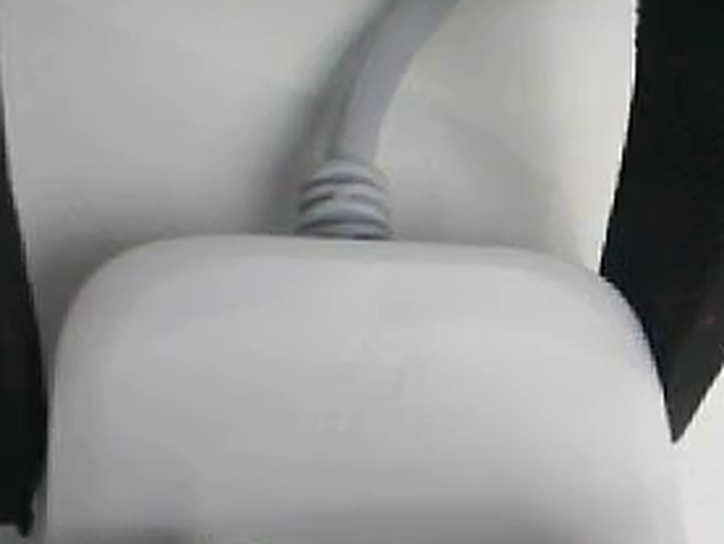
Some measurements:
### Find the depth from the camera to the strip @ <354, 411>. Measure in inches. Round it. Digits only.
6

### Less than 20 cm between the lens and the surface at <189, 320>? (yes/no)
Yes.

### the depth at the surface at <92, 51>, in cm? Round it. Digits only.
19

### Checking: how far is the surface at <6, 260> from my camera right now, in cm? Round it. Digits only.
14

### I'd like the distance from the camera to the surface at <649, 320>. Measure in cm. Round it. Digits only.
16

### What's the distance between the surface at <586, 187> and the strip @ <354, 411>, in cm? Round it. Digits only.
7

